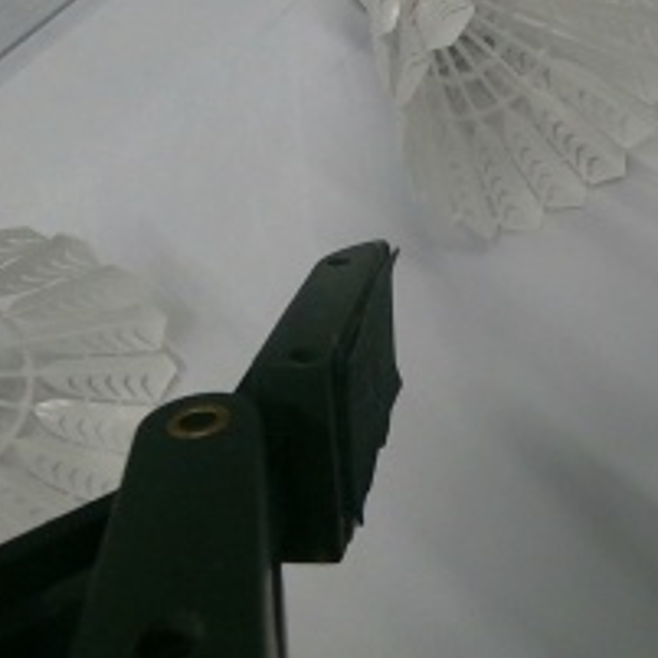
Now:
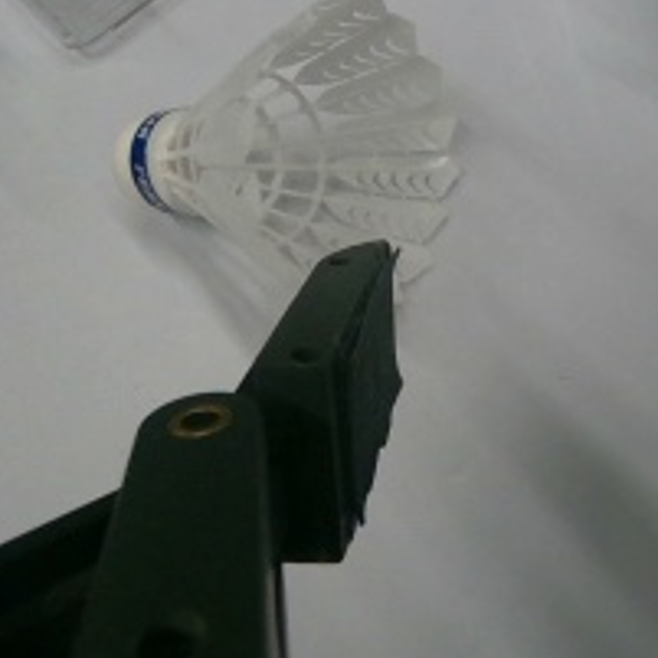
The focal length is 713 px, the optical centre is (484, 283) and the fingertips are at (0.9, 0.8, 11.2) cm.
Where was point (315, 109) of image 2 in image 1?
[10, 317]
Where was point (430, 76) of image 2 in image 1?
[125, 282]
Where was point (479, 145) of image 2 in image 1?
[202, 334]
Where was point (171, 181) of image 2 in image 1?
out of view
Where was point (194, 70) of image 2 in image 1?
out of view
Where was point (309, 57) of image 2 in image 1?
out of view
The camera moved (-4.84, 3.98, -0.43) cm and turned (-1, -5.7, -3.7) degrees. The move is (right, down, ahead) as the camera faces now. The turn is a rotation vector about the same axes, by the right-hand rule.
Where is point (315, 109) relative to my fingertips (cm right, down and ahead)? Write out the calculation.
Same point in image 1: (10, 317)
Lens distortion: small
Corrected for the turn = (10, 317) rotated by (1, 5.7, 3.7) degrees = (106, 276)
Disparity in x = 106 − 315 = -209 px
Pixels from centre = 106 − 484 = -378 px
Depth = (focal length × move right − pixels from centre × move ahead) ÷ disparity = (713 × (-4.84) − (-378) × (-0.43)) ÷ (-209) = (-3450.92 − 162.54) ÷ (-209) = -3613.46 ÷ (-209) = 17.3 cm
Right of the camera = (x − centre x) × depth ÷ focal length = (315 − 484) × 17.3 ÷ 713 = -4.1 cm
Down from the camera = (y − centre y) × depth ÷ focal length = (109 − 283) × 17.3 ÷ 713 = -4.2 cm
Offset = (right, down, depth) − fingertips = (-4.1, -4.2, 17.3) − (0.9, 0.8, 11.2) = (-5.0, -5.0, 6.1) cm
Would the fingertips close on that exact spot? no
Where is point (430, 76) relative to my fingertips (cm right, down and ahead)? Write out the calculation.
Same point in image 1: (125, 282)
Lens distortion: small
Corrected for the turn = (125, 282) rotated by (1, 5.7, 3.7) degrees = (211, 250)
Disparity in x = 211 − 430 = -219 px
Pixels from centre = 211 − 484 = -273 px
Depth = (focal length × move right − pixels from centre × move ahead) ÷ disparity = (713 × (-4.84) − (-273) × (-0.43)) ÷ (-219) = (-3450.92 − 117.39) ÷ (-219) = -3568.31 ÷ (-219) = 16.3 cm
Right of the camera = (x − centre x) × depth ÷ focal length = (430 − 484) × 16.3 ÷ 713 = -1.2 cm
Down from the camera = (y − centre y) × depth ÷ focal length = (76 − 283) × 16.3 ÷ 713 = -4.7 cm
Offset = (right, down, depth) − fingertips = (-1.2, -4.7, 16.3) − (0.9, 0.8, 11.2) = (-2.1, -5.5, 5.1) cm
Would the fingertips close on that exact spot? no
